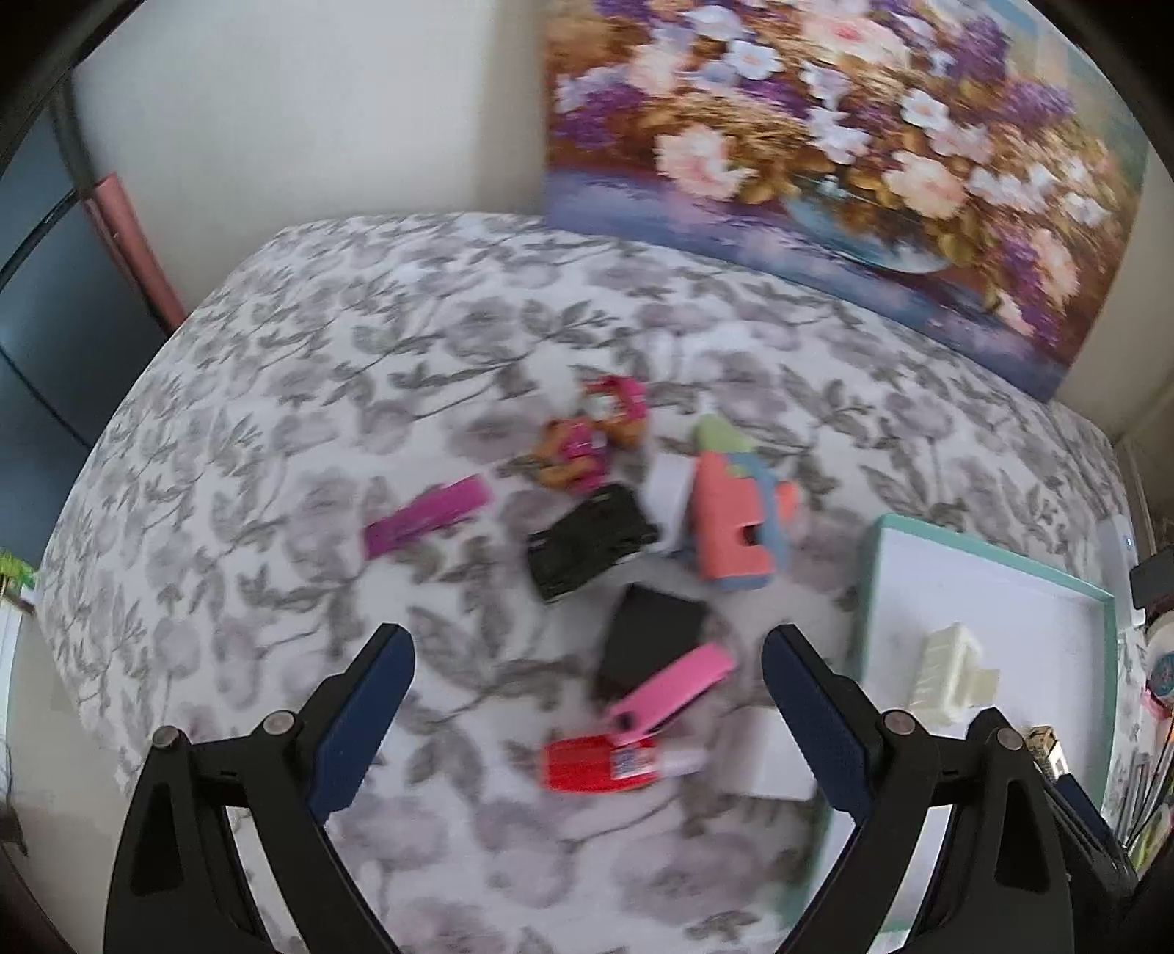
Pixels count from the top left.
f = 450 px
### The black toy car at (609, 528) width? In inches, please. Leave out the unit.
1.3

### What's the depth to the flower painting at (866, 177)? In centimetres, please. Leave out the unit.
24.9

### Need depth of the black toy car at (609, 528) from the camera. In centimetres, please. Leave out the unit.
20.1

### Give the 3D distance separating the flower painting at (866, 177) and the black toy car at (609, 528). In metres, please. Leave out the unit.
0.369

